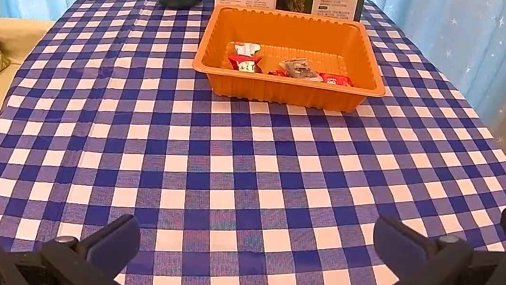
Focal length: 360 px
> Is the orange tray at (337,47) too wide to fit in a gripper that opens to 50 cm?
(a) No
(b) Yes
(a) No
> hey, quick one: which side does the orange tray at (337,47) need to scoot toward to be centred horizontally in the picture?
(a) left
(b) right
(a) left
